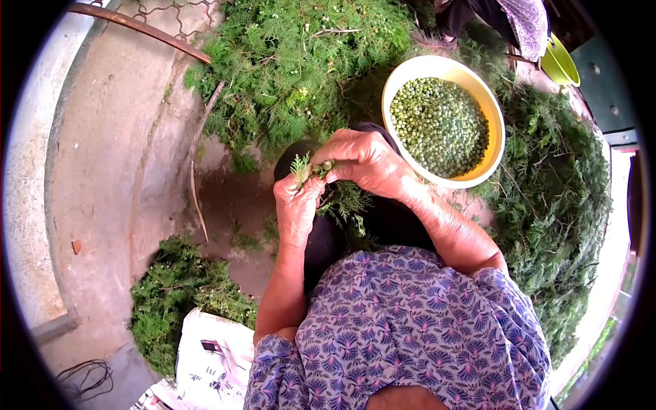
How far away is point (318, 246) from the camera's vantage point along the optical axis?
35.5 centimetres

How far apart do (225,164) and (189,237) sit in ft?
1.35

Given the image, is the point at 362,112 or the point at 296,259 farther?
the point at 362,112

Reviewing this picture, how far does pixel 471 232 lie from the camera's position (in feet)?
0.78

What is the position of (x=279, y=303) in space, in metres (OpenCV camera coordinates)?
(-0.068, 0.153, 0.293)

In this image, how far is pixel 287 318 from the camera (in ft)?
0.97

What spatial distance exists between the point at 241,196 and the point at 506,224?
45.44 inches

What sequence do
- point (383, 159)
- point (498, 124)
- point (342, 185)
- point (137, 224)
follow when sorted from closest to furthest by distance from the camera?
point (383, 159) → point (342, 185) → point (498, 124) → point (137, 224)

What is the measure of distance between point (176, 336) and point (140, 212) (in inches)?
24.56

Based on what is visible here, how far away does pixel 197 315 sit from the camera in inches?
26.37

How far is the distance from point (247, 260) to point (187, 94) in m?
0.78

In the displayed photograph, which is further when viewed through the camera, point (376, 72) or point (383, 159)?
point (376, 72)

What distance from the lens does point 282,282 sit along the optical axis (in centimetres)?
29.4

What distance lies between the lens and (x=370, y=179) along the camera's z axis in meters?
0.24

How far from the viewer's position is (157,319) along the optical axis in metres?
0.68

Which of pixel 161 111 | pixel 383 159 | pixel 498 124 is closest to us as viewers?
pixel 383 159

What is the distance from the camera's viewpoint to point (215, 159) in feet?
2.77

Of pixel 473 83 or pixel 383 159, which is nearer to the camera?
pixel 383 159

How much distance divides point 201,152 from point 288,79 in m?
0.52

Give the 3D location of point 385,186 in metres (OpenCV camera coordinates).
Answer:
(0.070, -0.020, 0.232)

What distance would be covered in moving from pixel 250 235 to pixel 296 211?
638 millimetres

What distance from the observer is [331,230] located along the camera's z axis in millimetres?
371

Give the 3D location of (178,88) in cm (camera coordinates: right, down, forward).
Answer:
(-59.4, -47.4, 60.8)
